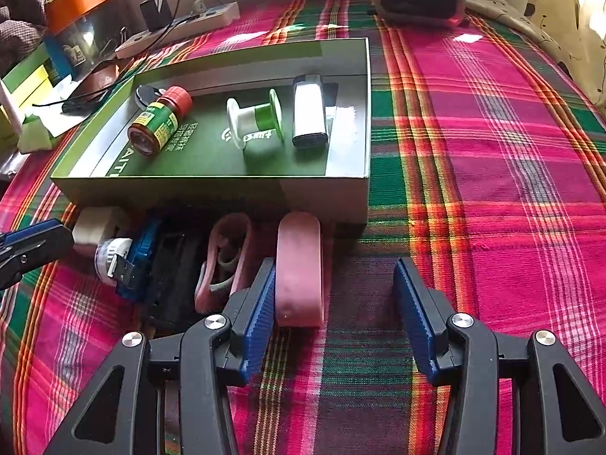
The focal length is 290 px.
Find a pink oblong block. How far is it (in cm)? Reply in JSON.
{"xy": [300, 267], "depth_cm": 11.1}
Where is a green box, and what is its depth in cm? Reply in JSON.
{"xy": [224, 196], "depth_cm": 13.4}
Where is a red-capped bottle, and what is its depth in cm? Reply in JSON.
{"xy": [160, 121], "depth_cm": 18.3}
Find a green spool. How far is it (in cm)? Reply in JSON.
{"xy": [255, 123], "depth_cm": 15.9}
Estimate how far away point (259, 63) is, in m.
0.227
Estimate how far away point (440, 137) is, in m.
0.179
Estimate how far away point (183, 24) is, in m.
0.384
